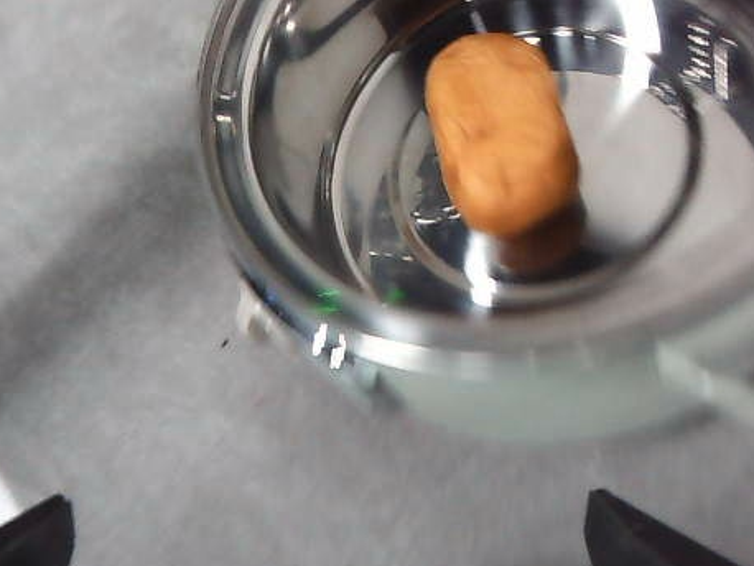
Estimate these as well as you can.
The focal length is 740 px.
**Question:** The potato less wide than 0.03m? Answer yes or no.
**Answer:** no

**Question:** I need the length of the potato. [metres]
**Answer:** around 0.084m

